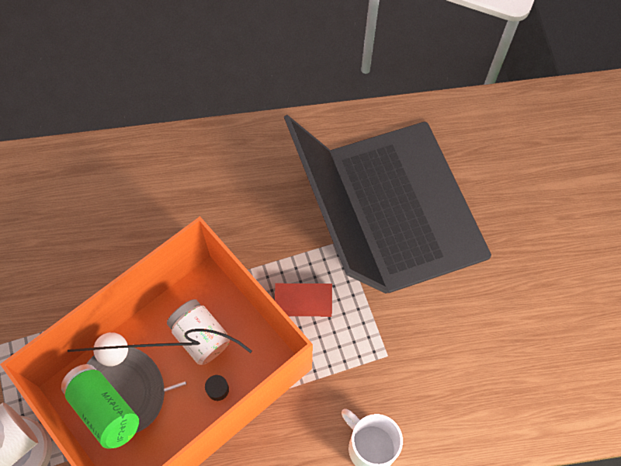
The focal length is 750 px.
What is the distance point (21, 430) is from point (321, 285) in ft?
1.849

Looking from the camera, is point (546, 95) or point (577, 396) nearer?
point (577, 396)

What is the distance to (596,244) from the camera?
1.477 m

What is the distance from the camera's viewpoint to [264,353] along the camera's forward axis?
1381 millimetres

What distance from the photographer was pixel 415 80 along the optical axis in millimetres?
2390

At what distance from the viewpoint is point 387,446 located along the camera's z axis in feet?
4.318

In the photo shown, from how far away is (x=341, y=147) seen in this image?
60.90 inches

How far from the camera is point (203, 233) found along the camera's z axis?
1351 mm

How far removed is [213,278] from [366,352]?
1.055 feet

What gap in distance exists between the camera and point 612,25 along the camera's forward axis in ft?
6.799

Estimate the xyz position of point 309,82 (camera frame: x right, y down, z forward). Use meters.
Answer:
(-0.004, -0.475, 2.384)

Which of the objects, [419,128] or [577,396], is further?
[419,128]

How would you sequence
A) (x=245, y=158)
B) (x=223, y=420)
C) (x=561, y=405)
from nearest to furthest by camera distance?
(x=223, y=420)
(x=561, y=405)
(x=245, y=158)

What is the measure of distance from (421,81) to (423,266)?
1.098 metres

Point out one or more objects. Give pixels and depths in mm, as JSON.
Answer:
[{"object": "block", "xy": [304, 299], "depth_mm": 1389}]

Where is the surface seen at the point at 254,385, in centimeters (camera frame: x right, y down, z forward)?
(-10.0, 27.5, 135.8)

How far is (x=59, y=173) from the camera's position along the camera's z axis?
1.532 meters

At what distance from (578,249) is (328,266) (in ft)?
1.608
